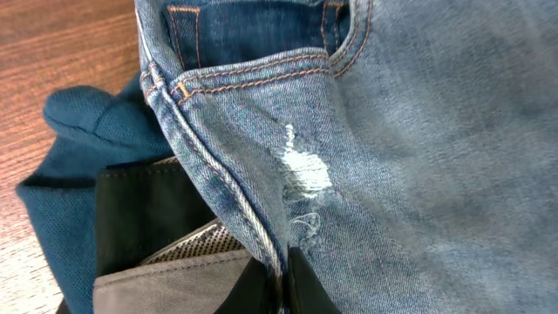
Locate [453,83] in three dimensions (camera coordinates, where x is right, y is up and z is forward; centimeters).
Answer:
(8.3, 3.4, 13.1)

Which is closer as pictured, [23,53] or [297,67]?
[297,67]

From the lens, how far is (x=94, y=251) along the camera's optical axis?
0.120 m

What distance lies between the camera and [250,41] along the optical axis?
125 mm

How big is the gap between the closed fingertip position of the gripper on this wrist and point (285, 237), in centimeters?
0.8

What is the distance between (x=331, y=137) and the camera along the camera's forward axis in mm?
114

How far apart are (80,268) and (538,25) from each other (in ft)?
0.781

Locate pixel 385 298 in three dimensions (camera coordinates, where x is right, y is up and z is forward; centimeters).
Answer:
(4.5, -5.9, 11.6)

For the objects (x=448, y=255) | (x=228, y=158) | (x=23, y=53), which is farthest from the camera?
(x=23, y=53)

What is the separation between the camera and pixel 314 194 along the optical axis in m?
0.114

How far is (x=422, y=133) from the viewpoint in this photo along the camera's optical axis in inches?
5.01

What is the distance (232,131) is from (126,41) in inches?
3.50

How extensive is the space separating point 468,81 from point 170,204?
0.471 feet

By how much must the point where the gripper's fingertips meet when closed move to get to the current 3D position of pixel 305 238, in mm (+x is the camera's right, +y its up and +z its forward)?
(12, 3, 16)

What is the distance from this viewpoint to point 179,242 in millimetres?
107

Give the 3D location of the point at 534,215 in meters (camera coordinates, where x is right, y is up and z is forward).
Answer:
(0.116, -0.027, 0.126)

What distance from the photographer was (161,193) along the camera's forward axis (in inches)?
4.37

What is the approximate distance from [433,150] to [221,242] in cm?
10.0

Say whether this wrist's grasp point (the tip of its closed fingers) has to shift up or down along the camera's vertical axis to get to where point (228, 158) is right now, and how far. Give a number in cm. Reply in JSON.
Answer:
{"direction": "up", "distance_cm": 3.4}

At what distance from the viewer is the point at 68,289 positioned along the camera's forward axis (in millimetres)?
118

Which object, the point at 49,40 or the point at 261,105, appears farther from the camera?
the point at 49,40

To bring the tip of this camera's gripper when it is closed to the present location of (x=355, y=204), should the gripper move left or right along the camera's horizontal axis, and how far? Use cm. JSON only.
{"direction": "right", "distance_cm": 3.3}

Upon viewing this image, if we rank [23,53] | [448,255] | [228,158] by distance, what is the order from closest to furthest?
[228,158]
[448,255]
[23,53]

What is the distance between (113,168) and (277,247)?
0.072 m

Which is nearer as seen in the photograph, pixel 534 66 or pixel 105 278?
pixel 105 278

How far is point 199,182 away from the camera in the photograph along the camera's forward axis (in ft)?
0.322

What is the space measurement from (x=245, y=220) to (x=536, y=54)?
157mm
